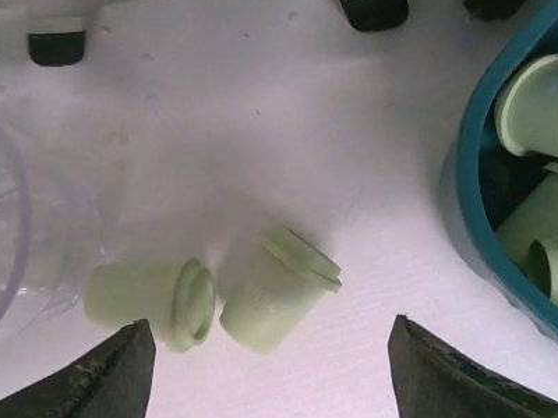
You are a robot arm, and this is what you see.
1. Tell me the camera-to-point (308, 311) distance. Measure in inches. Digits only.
7.7
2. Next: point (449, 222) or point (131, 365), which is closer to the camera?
point (131, 365)
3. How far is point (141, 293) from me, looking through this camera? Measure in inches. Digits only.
7.3
